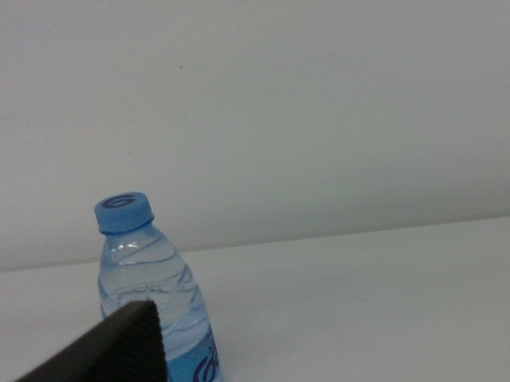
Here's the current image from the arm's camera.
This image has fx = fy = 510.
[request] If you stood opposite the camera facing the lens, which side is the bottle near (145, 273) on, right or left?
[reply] Right
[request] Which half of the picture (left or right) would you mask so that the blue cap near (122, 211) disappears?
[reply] Left
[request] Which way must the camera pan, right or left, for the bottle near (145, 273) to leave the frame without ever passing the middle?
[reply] Right
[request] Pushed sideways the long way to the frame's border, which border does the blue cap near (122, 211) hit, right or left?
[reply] Right
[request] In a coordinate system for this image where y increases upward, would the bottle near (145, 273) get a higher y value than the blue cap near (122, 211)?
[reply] No
